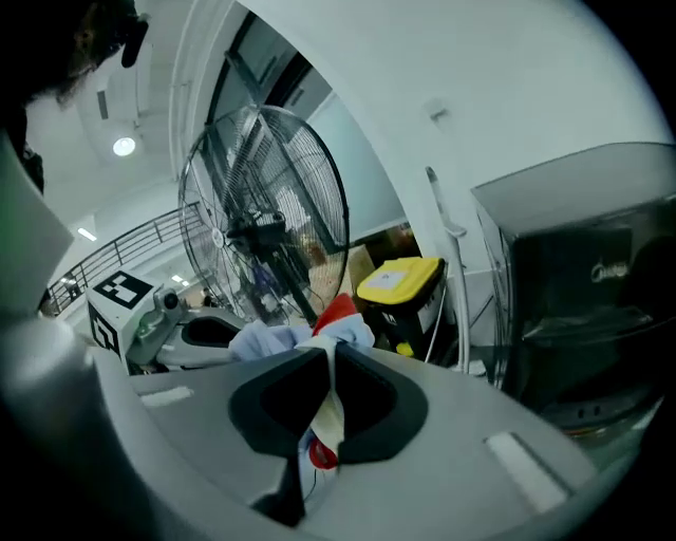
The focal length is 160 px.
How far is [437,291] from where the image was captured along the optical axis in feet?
2.447

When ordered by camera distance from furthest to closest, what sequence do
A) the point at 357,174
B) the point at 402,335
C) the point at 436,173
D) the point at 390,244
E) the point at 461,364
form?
1. the point at 390,244
2. the point at 357,174
3. the point at 402,335
4. the point at 436,173
5. the point at 461,364

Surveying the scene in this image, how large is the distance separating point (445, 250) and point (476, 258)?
0.171 meters

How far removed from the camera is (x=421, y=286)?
67.2cm

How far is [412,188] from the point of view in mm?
723

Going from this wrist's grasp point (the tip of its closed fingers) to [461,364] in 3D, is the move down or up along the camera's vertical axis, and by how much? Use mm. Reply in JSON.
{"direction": "down", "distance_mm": 364}

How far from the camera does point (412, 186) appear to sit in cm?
71.9

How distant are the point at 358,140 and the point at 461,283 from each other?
1.217 meters

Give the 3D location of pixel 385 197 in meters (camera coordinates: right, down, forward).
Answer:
(0.379, -0.539, 1.145)

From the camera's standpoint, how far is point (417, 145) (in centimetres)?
60.4

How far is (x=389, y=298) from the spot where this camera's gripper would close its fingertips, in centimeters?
65.4

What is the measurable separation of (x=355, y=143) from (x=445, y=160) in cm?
75.4

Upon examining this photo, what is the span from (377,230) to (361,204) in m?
0.264

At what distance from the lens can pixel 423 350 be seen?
29.58 inches

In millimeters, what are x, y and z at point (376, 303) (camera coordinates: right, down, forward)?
(210, 191, 797)

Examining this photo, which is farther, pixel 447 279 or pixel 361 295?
pixel 361 295

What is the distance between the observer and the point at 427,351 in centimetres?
75.1

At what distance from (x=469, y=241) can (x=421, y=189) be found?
1.158 ft

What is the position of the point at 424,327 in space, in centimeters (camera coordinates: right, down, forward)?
(44.5, 30.5, 71.7)

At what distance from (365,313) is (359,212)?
844mm

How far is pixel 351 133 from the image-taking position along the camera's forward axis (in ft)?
3.341

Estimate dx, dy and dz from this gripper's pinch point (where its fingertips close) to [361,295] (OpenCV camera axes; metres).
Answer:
(0.153, 0.108, 0.776)

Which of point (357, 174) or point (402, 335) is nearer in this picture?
point (402, 335)

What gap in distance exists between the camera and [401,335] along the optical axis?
84.0 cm

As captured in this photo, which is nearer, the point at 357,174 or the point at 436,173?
the point at 436,173

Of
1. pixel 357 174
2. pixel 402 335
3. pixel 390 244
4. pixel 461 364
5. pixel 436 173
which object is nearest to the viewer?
pixel 461 364
